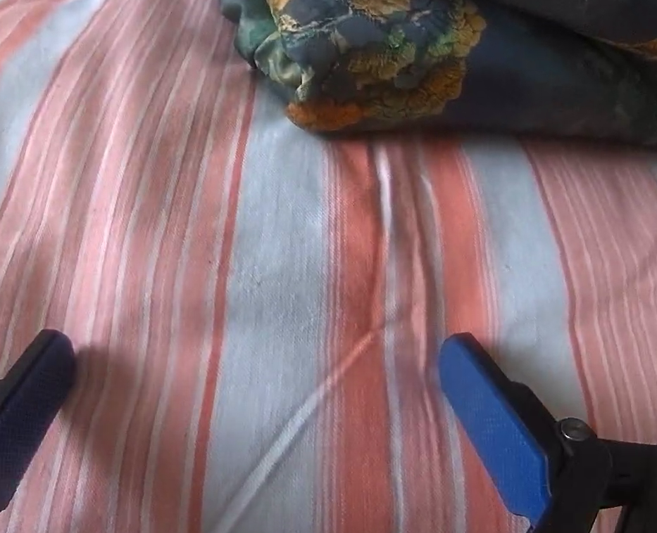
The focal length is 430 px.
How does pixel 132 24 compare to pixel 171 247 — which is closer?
pixel 171 247

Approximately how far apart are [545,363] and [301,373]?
0.251 feet

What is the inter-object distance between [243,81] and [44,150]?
0.081 m

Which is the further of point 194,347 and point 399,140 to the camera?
point 399,140

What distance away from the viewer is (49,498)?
0.260 ft

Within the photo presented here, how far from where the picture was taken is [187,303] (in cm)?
11.1

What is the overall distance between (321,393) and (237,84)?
118 millimetres

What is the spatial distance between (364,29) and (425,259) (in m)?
0.071

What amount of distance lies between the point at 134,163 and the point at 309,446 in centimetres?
10.2

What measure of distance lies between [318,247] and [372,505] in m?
0.073

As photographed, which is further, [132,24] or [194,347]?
[132,24]

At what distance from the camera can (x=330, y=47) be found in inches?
4.44

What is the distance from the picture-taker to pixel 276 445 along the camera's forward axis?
100 mm

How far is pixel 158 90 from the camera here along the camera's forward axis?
0.145 meters

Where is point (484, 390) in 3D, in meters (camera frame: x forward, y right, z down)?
(0.091, 0.036, 0.028)

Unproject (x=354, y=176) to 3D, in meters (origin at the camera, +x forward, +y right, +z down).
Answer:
(0.139, 0.009, -0.029)

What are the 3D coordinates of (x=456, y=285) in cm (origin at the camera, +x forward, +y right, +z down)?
(12.8, 3.9, 0.7)

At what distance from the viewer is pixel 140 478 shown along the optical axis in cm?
8.8

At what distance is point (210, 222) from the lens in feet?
0.403

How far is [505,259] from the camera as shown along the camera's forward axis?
13.5 cm

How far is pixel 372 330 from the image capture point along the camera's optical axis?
119 millimetres
